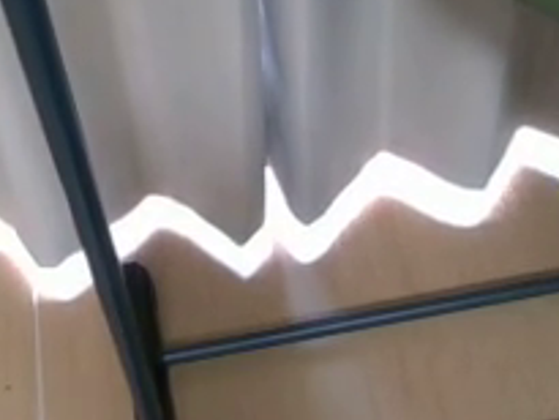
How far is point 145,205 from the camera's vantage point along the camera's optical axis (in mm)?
1001

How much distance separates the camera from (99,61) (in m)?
0.808

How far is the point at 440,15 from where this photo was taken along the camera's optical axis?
830 mm

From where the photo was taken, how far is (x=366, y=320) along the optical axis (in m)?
0.949

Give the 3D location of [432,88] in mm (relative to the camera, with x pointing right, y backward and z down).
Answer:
(149, -913, -123)

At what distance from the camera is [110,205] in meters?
0.968

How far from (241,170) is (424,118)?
0.199 metres

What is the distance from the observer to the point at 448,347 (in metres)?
0.931

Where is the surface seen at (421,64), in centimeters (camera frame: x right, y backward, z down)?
(13.4, -88.5, -14.3)

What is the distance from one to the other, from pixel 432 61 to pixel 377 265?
0.237 m

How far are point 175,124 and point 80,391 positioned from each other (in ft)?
0.972

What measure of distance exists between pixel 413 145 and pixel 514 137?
11.0 cm

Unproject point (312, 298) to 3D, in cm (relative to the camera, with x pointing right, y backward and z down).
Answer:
(3.2, -97.2, 9.4)

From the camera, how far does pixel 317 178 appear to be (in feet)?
3.141

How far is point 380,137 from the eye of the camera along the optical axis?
0.977 meters

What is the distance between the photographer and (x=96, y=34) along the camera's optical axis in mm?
784

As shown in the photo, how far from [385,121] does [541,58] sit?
16.3cm
